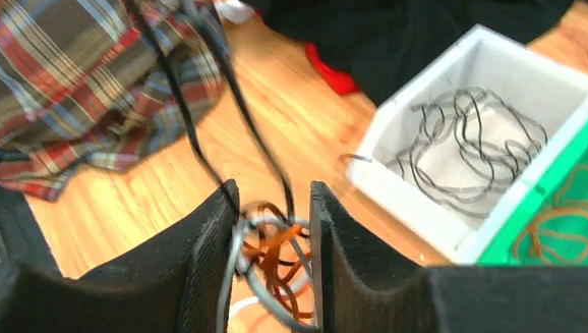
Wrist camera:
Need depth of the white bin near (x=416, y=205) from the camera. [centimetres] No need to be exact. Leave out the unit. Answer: 34
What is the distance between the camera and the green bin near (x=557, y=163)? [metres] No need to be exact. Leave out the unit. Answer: 0.30
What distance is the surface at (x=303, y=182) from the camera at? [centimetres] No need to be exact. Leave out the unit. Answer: 41
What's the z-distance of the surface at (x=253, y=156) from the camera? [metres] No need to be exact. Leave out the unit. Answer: 0.43
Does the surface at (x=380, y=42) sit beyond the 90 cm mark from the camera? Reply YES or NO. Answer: NO
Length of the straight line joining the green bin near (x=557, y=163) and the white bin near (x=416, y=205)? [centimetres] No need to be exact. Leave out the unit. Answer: 10
